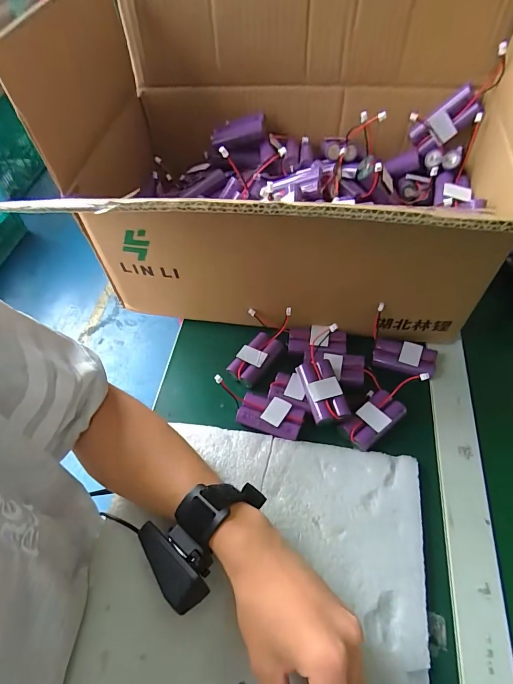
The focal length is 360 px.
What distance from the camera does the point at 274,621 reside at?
0.639 feet

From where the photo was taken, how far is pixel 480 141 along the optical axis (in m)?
0.447

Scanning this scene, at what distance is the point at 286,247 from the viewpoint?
361 mm

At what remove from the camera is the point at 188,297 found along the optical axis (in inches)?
17.04

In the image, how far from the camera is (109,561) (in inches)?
10.88

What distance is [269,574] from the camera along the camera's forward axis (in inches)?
8.34

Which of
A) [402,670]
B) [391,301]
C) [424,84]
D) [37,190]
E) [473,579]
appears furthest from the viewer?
[37,190]

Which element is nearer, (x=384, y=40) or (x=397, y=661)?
(x=397, y=661)

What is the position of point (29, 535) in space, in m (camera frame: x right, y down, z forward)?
(-0.151, 0.130, 0.212)

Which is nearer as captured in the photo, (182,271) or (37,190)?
(182,271)

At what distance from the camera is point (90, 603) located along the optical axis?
0.814 ft

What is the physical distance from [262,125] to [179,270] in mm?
213

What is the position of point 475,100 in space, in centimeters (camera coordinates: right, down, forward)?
(23.2, -24.4, 44.7)

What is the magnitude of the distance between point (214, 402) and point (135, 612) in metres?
0.210

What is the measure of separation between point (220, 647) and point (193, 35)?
2.095ft

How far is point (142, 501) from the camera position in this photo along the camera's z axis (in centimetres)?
27.2

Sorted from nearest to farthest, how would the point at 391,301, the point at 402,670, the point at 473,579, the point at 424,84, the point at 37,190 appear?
the point at 402,670, the point at 473,579, the point at 391,301, the point at 424,84, the point at 37,190

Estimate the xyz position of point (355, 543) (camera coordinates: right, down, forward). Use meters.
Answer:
(0.084, 0.177, 0.283)

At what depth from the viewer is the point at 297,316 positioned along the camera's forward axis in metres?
0.423

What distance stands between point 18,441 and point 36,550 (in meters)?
0.074

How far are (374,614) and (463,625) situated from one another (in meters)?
0.074

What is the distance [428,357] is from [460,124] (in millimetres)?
259

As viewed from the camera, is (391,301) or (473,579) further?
(391,301)
